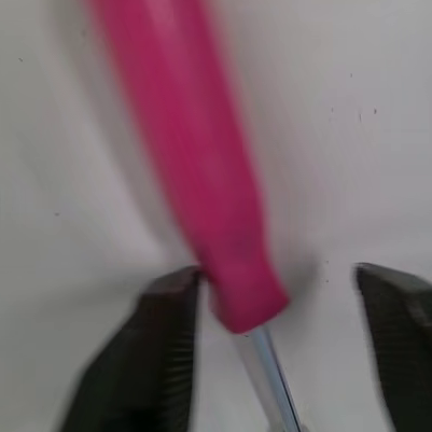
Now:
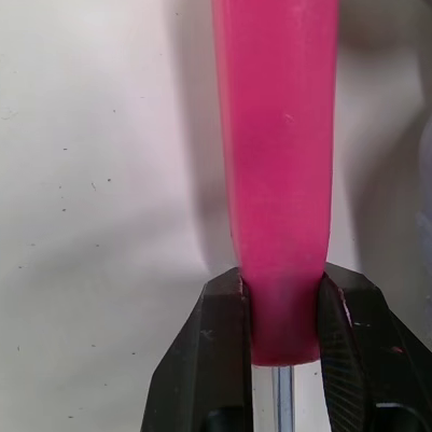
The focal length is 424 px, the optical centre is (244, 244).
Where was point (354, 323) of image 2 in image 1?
on the gripper
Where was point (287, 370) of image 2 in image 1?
on the gripper
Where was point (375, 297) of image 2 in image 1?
on the gripper
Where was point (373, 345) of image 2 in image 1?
on the gripper
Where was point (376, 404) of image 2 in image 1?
on the gripper
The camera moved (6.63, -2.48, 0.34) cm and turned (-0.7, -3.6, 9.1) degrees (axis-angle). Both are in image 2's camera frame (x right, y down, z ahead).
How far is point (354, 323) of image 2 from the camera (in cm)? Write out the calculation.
Match in image 1: it moves with the camera, so can't triangulate
Depth: about 7.2 cm
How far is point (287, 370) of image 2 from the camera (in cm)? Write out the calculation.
Match in image 1: it moves with the camera, so can't triangulate
Depth: about 10.4 cm
